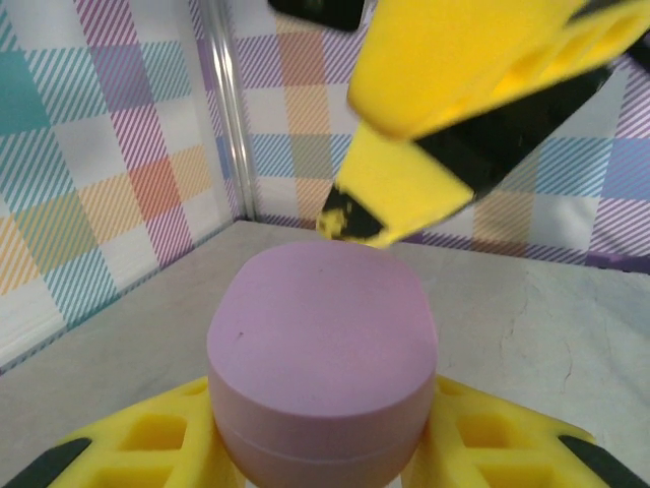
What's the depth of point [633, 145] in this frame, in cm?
54.4 cm

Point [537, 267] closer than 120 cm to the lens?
yes

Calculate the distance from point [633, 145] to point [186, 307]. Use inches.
26.0 in

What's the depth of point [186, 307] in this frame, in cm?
56.3 cm

